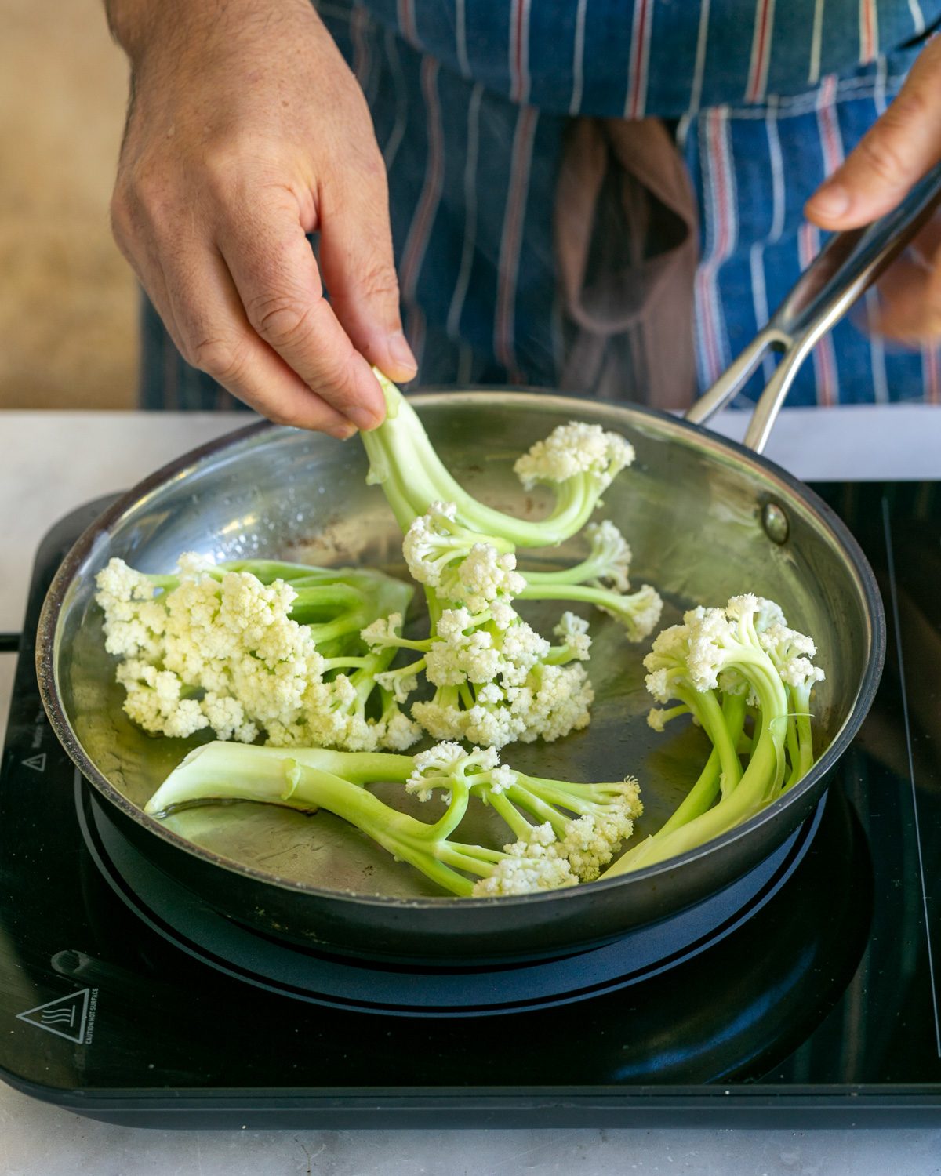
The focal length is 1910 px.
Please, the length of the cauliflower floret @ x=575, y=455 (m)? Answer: 0.040 m.
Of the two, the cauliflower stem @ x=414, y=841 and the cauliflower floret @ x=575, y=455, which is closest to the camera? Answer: The cauliflower stem.
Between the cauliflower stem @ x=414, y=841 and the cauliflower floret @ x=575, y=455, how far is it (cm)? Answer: 15.2 cm.
